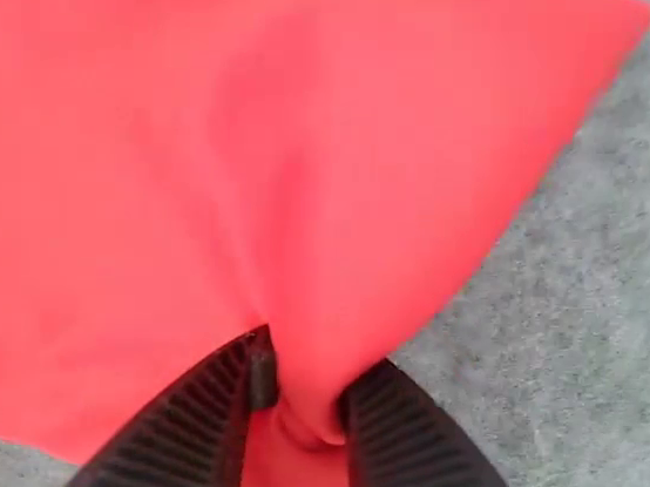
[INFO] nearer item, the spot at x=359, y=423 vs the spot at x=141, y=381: the spot at x=359, y=423
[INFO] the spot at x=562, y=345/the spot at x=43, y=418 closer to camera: the spot at x=43, y=418
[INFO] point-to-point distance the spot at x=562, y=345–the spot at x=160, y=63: 5.9 inches
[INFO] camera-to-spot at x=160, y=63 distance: 5.1 inches
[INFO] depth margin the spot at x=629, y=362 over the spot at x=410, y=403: 3.0 inches
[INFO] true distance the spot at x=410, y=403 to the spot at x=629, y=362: 4.6 inches
